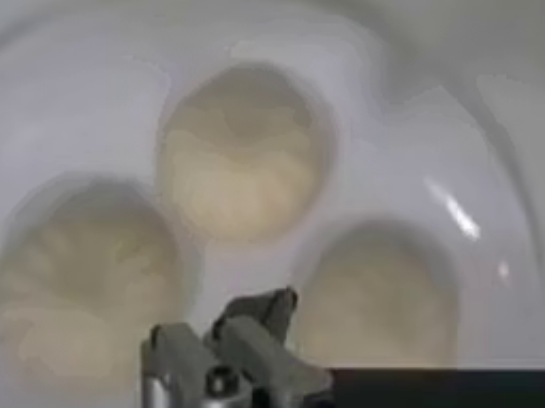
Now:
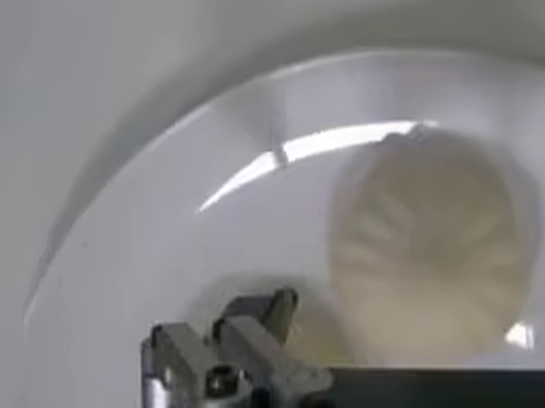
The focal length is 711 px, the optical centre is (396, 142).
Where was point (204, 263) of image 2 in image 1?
[41, 176]
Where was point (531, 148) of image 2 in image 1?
[330, 96]
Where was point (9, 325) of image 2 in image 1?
out of view
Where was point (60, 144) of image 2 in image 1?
out of view
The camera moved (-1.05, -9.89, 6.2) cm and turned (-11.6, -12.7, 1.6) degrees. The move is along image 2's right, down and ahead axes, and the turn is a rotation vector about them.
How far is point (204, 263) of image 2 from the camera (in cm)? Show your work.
Match in image 1: (41, 176)
Lens distortion: small
Corrected for the turn = (41, 176) rotated by (11.6, 12.7, -1.6) degrees = (218, 41)
Shift in y = 41 - 263 = -222 px
Pixels from centre = 41 - 142 = -101 px
Depth = (focal length * move down - pixels from centre * move ahead) / shift = (711 * (-9.89) - (-101) * 6.2) / (-222) = (-7031.79 - (-626.2)) / (-222) = -6405.59 / (-222) = 28.9 cm
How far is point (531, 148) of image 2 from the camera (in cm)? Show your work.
Match in image 1: (330, 96)
Lens distortion: small
Corrected for the turn = (330, 96) rotated by (11.6, 12.7, -1.6) degrees = (486, -54)
Shift in y = -54 - 148 = -202 px
Pixels from centre = -54 - 142 = -196 px
Depth = (focal length * move down - pixels from centre * move ahead) / shift = (711 * (-9.89) - (-196) * 6.2) / (-202) = (-7031.79 - (-1215.2)) / (-202) = -5816.59 / (-202) = 28.8 cm
